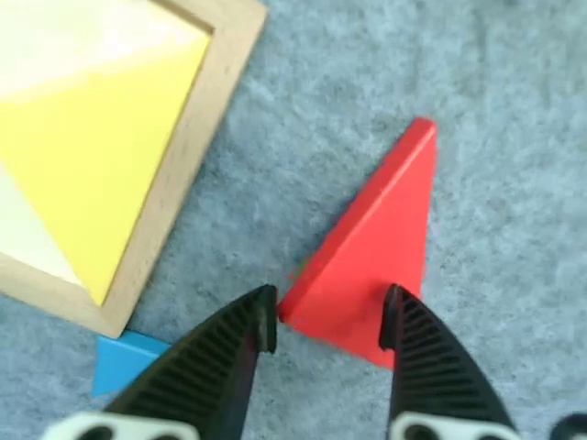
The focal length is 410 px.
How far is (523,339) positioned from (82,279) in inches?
5.97

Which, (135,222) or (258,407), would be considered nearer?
(135,222)

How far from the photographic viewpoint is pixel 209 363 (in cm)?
9.1

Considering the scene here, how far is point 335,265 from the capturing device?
4.70 inches

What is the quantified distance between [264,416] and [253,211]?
0.096m

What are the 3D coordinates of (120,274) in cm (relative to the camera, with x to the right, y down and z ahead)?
(-5.9, 1.7, 13.4)

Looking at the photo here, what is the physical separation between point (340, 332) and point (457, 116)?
7.4 cm

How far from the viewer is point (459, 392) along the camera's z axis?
0.272 ft

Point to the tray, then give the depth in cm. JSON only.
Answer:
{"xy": [173, 184], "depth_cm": 11.8}

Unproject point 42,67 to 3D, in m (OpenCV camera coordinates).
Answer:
(-0.069, -0.041, 0.110)

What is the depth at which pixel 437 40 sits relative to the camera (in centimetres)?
10.5

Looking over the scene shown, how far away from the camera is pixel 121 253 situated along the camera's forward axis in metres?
0.130

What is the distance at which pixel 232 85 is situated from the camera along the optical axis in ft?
0.341

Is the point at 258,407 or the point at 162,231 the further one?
the point at 258,407

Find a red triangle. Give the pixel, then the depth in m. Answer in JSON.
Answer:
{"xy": [372, 265], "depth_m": 0.122}

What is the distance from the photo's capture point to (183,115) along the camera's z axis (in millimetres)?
108

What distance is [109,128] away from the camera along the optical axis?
11.1 centimetres

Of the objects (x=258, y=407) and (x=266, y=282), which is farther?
(x=258, y=407)

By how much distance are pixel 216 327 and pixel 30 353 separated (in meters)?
0.112
